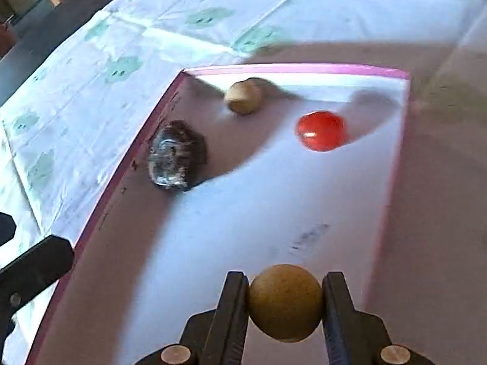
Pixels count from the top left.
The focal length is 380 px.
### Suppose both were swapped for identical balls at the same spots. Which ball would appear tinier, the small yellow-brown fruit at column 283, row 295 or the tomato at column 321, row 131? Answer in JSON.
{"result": "the tomato"}

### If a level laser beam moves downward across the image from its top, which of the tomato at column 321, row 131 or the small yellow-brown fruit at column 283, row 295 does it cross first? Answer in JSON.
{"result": "the tomato"}

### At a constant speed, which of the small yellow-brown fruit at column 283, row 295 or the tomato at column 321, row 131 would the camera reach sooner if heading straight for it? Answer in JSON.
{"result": "the small yellow-brown fruit"}

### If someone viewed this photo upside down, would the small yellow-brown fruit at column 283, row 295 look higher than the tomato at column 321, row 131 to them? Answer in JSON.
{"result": "yes"}

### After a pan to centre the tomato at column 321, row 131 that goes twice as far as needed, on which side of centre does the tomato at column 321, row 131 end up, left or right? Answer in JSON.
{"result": "left"}

